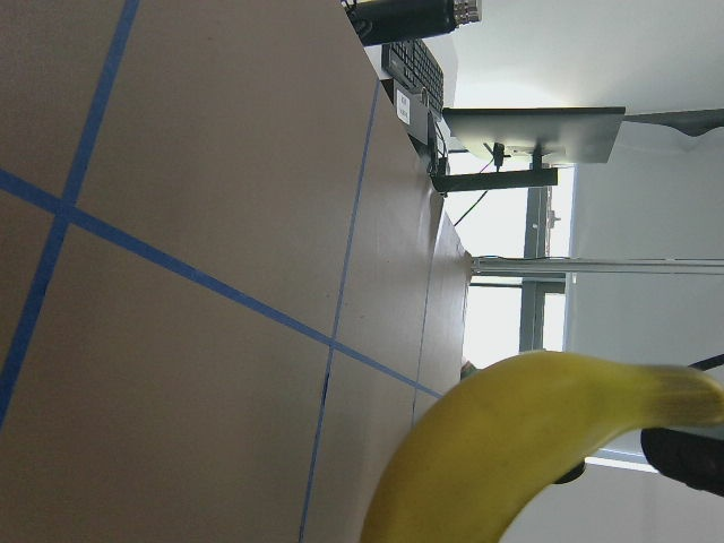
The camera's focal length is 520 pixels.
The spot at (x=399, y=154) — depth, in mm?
867 millimeters.

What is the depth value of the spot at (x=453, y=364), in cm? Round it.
127 centimeters.

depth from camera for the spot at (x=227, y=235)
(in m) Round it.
0.45 meters.

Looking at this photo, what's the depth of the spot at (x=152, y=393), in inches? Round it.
15 inches.

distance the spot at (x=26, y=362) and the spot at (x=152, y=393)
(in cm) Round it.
10 centimeters.

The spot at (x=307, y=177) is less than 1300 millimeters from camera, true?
Yes.

